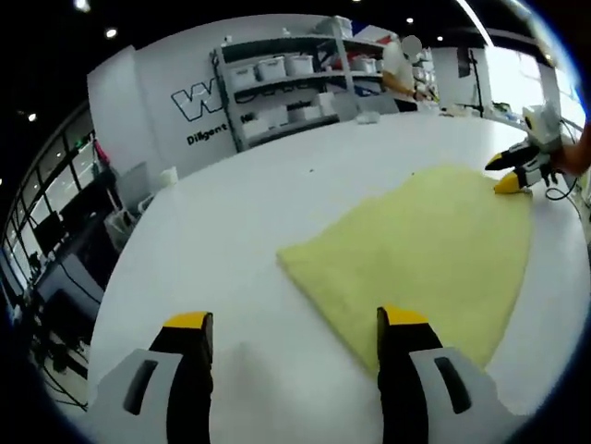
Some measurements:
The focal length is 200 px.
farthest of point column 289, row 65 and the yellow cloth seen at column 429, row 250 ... Point column 289, row 65.
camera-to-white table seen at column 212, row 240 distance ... 0.274 m.
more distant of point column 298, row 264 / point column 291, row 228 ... Point column 291, row 228.
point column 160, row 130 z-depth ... 1.754 m.
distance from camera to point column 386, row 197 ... 0.256 m.
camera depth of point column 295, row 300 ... 0.162 m.
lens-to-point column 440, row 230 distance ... 0.177 m.
